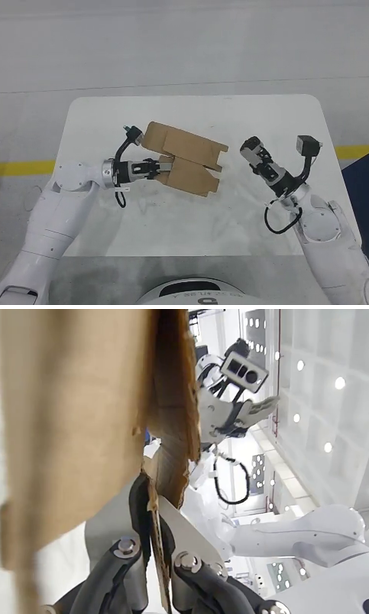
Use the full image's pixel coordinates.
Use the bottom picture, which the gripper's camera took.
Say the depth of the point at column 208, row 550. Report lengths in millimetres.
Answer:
87 mm.
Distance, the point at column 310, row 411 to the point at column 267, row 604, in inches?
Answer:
312 in.
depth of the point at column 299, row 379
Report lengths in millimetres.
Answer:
7272 mm.
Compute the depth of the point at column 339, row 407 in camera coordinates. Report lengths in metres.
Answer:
6.17 m.
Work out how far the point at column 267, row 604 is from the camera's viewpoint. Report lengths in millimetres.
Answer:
73 mm.
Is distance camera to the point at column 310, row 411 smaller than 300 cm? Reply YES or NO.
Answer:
NO.
